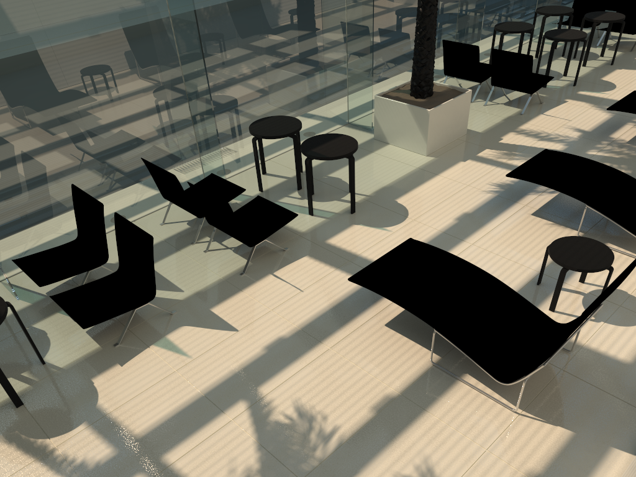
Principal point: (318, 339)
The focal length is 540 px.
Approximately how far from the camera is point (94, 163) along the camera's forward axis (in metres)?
6.18

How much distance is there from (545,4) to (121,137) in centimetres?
949

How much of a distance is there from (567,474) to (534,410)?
60 centimetres

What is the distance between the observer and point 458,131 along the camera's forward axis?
806cm

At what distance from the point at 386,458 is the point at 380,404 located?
20.5 inches

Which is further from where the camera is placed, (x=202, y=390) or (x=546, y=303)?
(x=546, y=303)

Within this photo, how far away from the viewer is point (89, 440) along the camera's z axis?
432 centimetres

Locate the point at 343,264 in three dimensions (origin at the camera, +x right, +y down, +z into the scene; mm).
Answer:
(275, -812, 5915)

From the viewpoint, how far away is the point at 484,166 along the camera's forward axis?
7.42 m

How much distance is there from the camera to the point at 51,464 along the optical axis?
4174 millimetres

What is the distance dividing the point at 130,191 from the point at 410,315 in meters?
3.85

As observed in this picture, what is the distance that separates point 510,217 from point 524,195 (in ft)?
1.88

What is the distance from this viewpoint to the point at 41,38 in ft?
17.3

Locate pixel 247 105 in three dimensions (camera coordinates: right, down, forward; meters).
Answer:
(-0.95, -3.15, 7.28)

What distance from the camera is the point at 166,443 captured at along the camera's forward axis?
168 inches

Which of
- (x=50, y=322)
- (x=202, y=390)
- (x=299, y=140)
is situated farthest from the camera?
(x=299, y=140)

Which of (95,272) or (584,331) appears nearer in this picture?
(584,331)

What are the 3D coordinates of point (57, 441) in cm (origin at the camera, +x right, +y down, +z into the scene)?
(-209, 82, 433)

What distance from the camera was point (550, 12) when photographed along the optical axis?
10254 millimetres

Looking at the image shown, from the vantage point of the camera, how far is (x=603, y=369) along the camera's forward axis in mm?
4563

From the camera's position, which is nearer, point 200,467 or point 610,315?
point 200,467

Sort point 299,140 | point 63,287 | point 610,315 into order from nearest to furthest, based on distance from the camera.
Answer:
point 610,315 < point 63,287 < point 299,140

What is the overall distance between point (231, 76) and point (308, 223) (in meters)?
2.22
